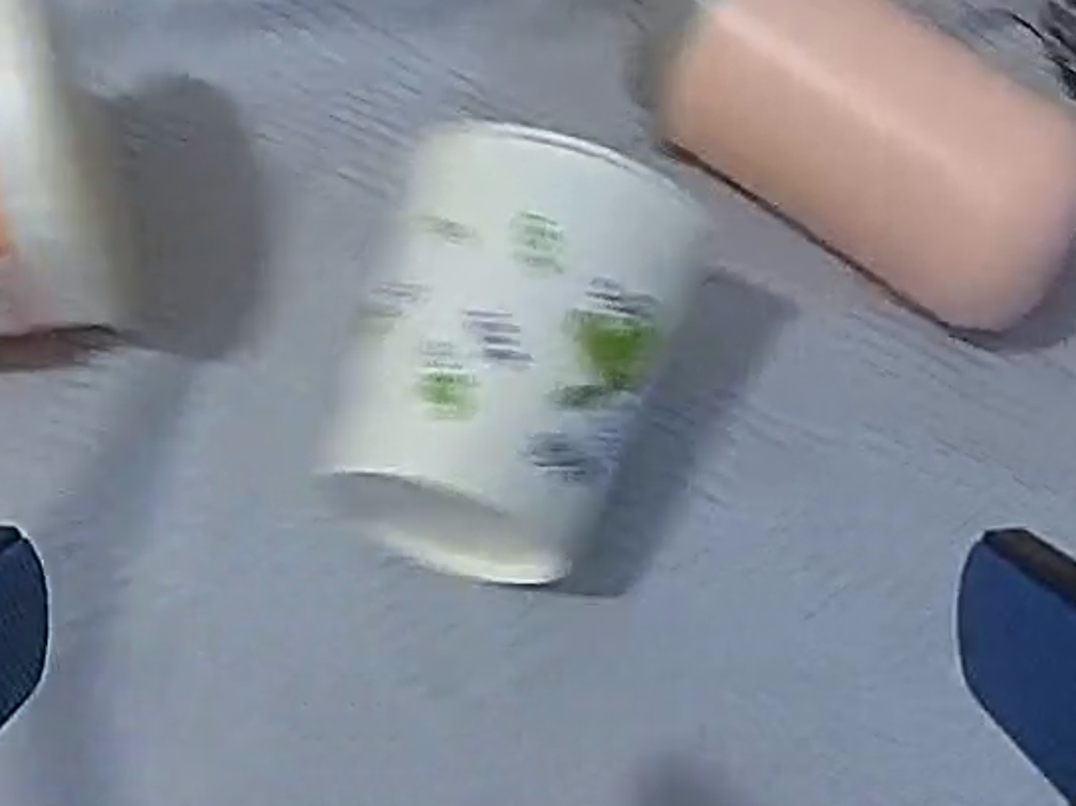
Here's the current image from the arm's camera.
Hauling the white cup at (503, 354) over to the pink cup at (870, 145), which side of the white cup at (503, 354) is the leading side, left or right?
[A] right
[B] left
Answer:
[A] right
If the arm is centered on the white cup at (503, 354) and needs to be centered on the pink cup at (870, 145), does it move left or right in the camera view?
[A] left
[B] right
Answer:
[B] right
